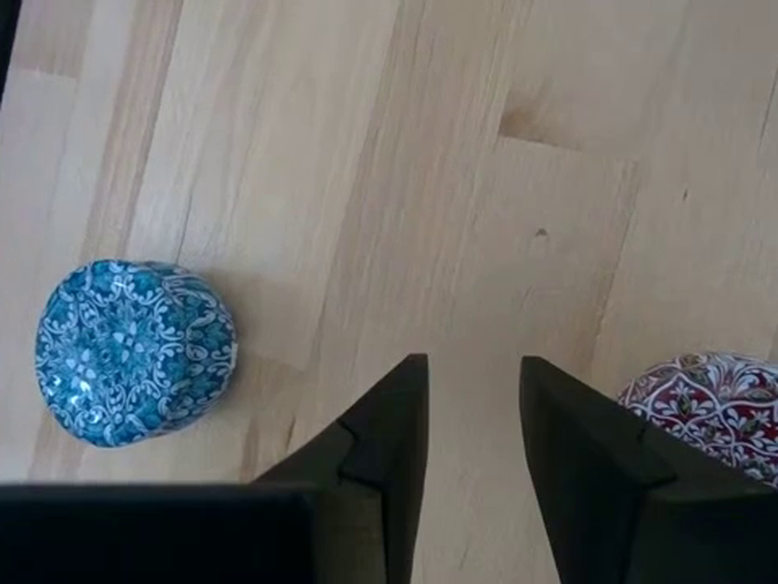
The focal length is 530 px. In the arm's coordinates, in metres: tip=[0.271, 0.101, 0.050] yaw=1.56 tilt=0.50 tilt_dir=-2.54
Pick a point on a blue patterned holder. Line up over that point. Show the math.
Blue patterned holder: at (136, 351)
Where the gripper would land: (519, 359)
Error right in the picture ≈ -0.113 m
Error up in the picture ≈ 0.002 m
Picture right, in the arm's axes = (cos(yaw), sin(yaw)) = (cos(1.56), sin(1.56)) = (0.011, 1.000)
Picture up, in the arm's axes = (-sin(yaw), cos(yaw)) = (-1.000, 0.011)
Move = error right × picture right + error up × picture up = -0.113 × (0.011, 1.000) + 0.002 × (-1.000, 0.011) = (-0.003, -0.113) m
Goal = tip + move = (0.271, 0.101) + (-0.003, -0.113) = (0.268, -0.012) m
Length of the move = √((-0.003)² + (-0.113)²) = 0.113 m
Already lined up (within 0.02 m)? 0.113 ≥ 0.02, so no
